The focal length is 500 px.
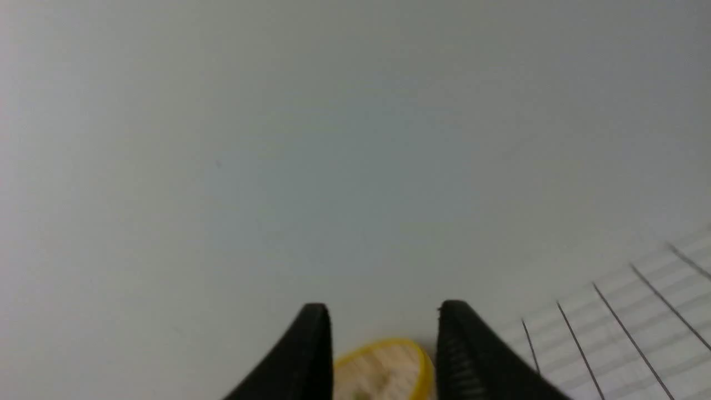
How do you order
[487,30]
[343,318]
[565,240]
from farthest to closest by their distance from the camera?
[343,318], [565,240], [487,30]

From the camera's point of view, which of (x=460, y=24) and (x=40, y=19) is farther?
(x=40, y=19)

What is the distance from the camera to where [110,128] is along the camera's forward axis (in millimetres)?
642

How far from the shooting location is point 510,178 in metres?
0.584

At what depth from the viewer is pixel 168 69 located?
60.7cm

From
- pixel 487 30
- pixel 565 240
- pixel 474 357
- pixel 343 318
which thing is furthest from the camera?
pixel 343 318

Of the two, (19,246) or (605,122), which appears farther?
(19,246)

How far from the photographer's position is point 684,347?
1.428ft

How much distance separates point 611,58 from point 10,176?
763 mm

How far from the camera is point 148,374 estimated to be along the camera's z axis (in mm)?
753

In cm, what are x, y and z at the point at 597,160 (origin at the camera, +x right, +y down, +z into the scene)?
(25.7, -5.4, 56.3)

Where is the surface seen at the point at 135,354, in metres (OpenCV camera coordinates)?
(-0.339, 0.213, 0.744)

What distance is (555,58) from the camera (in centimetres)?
53.9

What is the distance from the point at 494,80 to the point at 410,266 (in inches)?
9.64

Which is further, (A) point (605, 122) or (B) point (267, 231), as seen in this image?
(B) point (267, 231)

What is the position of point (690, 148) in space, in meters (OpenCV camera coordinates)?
(0.347, -0.065, 0.543)

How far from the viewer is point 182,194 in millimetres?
654

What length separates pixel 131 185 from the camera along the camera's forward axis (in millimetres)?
660

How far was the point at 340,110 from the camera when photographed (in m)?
0.592

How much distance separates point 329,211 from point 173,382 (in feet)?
1.210

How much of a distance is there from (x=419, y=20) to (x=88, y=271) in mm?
560

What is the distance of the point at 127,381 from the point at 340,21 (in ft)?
1.996

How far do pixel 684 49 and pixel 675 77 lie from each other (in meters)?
0.029
